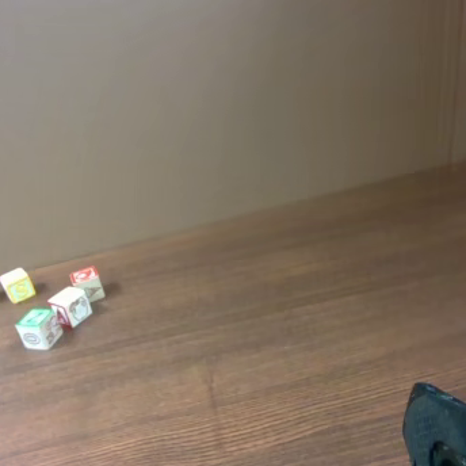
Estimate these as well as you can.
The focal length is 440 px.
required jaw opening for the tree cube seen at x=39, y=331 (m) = 0.043
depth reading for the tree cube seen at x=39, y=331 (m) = 0.429
